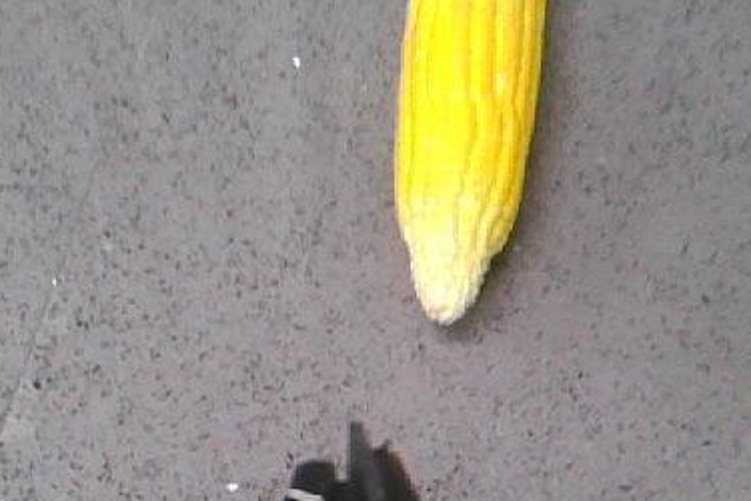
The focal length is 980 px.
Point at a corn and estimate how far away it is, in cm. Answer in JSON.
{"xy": [475, 7], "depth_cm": 34.6}
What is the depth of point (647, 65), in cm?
39.4
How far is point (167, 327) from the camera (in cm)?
32.1
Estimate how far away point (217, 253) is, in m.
0.34
